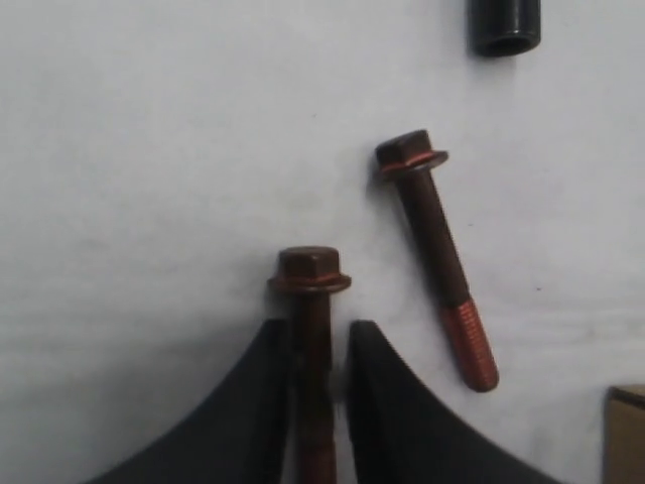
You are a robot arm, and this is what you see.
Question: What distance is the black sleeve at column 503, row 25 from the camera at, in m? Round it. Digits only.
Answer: 0.14

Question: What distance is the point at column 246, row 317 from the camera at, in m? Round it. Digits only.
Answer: 0.12

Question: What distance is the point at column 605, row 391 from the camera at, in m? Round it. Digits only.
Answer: 0.16

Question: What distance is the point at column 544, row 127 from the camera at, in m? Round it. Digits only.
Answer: 0.15

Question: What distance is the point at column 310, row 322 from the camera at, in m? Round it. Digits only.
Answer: 0.12

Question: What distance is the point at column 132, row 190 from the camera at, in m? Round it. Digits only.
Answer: 0.12

